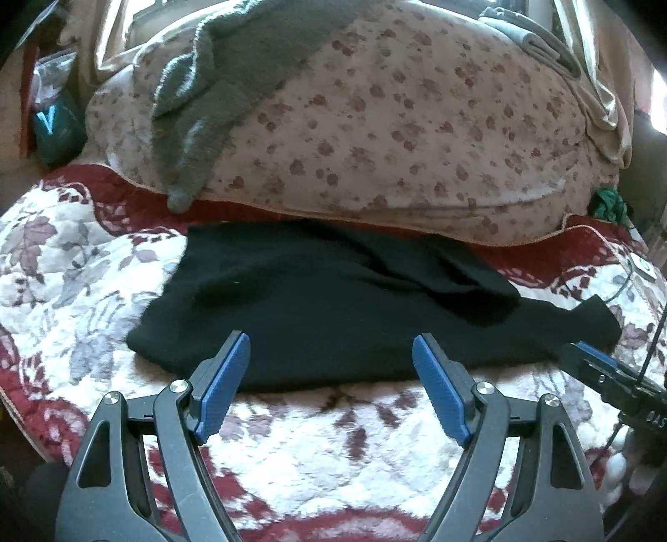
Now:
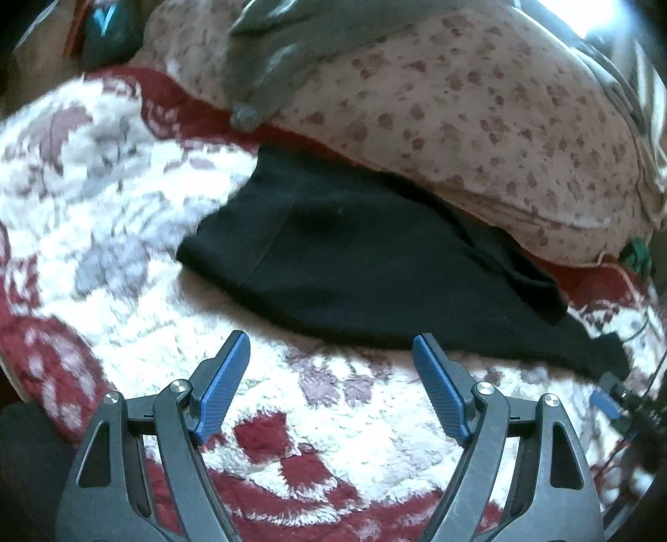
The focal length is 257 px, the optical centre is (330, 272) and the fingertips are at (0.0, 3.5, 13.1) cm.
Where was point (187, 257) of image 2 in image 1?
[136, 344]
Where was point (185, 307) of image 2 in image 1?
[141, 380]
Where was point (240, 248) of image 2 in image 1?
[175, 328]
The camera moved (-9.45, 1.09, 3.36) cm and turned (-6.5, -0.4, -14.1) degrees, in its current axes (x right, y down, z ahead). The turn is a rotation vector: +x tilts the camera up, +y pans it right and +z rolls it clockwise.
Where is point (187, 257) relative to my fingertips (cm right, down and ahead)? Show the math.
Match in image 1: (136, 344)
Lens distortion: too large to triangulate
Depth ≈ 14.7 cm
Right of the camera ≈ -9.2 cm
Down from the camera ≈ -1.0 cm
Offset = (right, down, depth) - fingertips = (-9.2, -1.0, 14.7) - (0.0, 3.5, 13.1) = (-9.2, -4.5, 1.6) cm
Between the fingers? no
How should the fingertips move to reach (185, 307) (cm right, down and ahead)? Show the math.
Match in image 1: (141, 380)
Lens distortion: too large to triangulate
Depth ≈ 14.6 cm
Right of the camera ≈ -9.3 cm
Down from the camera ≈ 2.3 cm
Offset = (right, down, depth) - fingertips = (-9.3, 2.3, 14.6) - (0.0, 3.5, 13.1) = (-9.3, -1.2, 1.5) cm
Between the fingers? no
